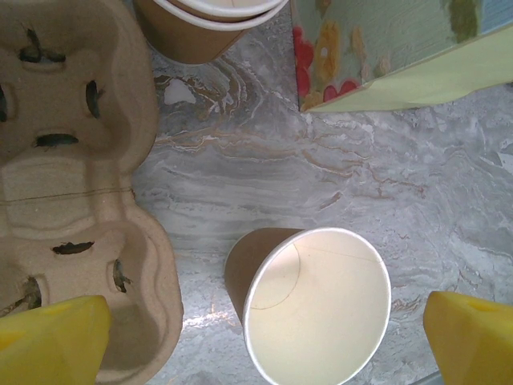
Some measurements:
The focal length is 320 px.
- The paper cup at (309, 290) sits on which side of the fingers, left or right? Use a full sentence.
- For alignment with the paper cup at (309, 290), the direction of travel is right.
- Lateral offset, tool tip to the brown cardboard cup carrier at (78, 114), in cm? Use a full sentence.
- Seen from the wrist camera, the brown cardboard cup carrier at (78, 114) is offset from the fingertips by 11.1 centimeters to the left.
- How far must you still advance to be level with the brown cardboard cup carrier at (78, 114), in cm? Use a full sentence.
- Along the tool axis, the brown cardboard cup carrier at (78, 114) sits beyond the tool tip by 11.8 centimeters.
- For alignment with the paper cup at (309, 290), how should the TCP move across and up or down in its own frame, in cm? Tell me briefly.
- Shift 3.4 centimeters to the right and 9.7 centimeters down.
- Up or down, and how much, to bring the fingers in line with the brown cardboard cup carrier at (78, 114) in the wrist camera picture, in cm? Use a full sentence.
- Looking through the wrist camera, the vertical separation between the gripper's forward line and the brown cardboard cup carrier at (78, 114) is 3.4 centimeters up.
